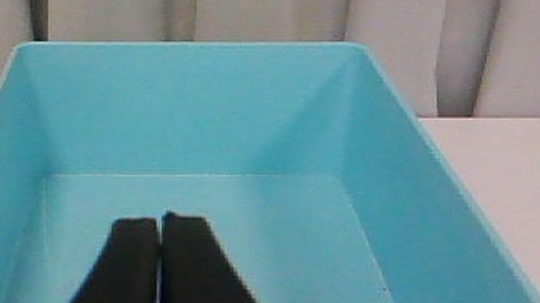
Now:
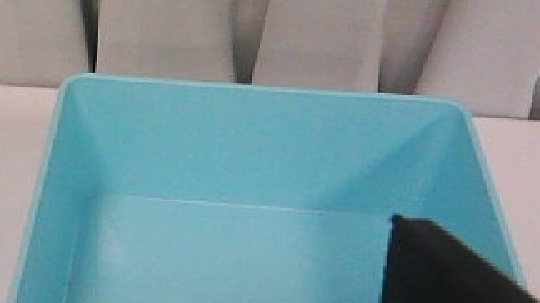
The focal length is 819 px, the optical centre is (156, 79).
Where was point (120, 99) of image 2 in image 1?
[66, 63]
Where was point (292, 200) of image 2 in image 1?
[230, 168]
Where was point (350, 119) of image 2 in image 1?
[271, 68]
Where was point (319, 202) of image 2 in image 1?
[255, 168]
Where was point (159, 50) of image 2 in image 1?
hidden
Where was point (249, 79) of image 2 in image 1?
hidden
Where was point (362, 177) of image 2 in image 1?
[290, 134]
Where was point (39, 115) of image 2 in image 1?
out of view
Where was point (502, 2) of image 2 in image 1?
out of view
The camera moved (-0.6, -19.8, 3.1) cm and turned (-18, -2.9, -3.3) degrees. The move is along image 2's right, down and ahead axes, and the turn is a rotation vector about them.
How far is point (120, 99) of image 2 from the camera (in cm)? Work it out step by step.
Same point in image 1: (66, 63)
Lens distortion: small
Without the rotation = (66, 63) rotated by (18, 2.9, 3.3) degrees = (113, -209)
Disparity in y = -209 − 99 = -308 px
Pixels from centre = -209 − 79 = -288 px
Depth = (focal length × move down − pixels from centre × move ahead) ÷ disparity = (819 × (-19.8) − (-288) × 3.1) ÷ (-308) = (-16216.2 − (-892.8)) ÷ (-308) = -15323.4 ÷ (-308) = 49.8 cm
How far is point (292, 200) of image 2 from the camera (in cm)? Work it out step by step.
Same point in image 1: (230, 168)
Lens distortion: small
Without the rotation = (230, 168) rotated by (18, 2.9, 3.3) degrees = (276, -87)
Disparity in y = -87 − 200 = -287 px
Pixels from centre = -87 − 79 = -166 px
Depth = (focal length × move down − pixels from centre × move ahead) ÷ disparity = (819 × (-19.8) − (-166) × 3.1) ÷ (-287) = (-16216.2 − (-514.6)) ÷ (-287) = -15701.6 ÷ (-287) = 54.7 cm
